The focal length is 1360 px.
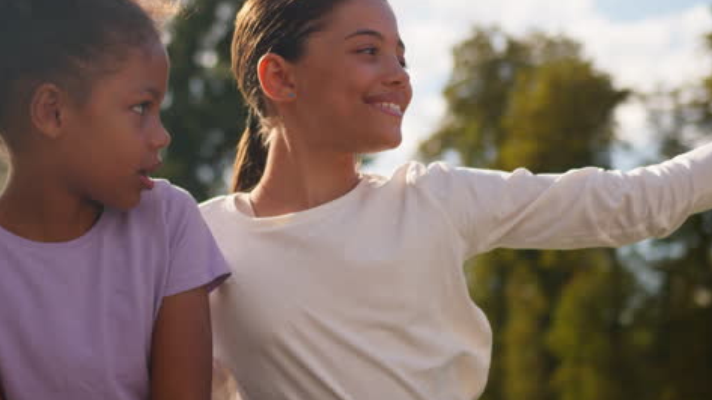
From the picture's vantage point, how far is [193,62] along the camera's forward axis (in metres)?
27.5

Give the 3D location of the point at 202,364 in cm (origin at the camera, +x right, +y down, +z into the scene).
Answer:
(-31, 33, 272)

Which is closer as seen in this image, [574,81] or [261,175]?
[261,175]

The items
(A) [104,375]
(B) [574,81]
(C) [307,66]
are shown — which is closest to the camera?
(A) [104,375]

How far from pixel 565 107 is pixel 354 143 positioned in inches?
1152

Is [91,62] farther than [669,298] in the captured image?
No

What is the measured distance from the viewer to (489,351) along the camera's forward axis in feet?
10.3

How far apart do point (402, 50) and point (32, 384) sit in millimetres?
1208

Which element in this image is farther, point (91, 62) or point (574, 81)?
point (574, 81)

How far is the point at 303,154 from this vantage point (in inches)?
126

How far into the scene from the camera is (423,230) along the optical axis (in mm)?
2988

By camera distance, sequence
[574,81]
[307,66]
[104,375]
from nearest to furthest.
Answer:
[104,375]
[307,66]
[574,81]

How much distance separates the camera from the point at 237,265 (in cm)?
306

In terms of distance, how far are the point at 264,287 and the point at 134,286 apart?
15.9 inches

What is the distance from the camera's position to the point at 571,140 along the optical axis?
3173 centimetres

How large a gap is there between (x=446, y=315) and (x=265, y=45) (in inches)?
32.2

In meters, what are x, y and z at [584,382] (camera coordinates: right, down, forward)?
(5.27, 4.21, 31.65)

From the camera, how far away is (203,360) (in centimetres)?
273

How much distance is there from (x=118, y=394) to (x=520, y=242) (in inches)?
38.2

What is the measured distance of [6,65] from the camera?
2711mm

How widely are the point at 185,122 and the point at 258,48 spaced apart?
22632 millimetres

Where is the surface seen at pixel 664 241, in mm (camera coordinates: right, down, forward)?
(7364, 983, 32779)

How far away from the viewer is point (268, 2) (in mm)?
3363
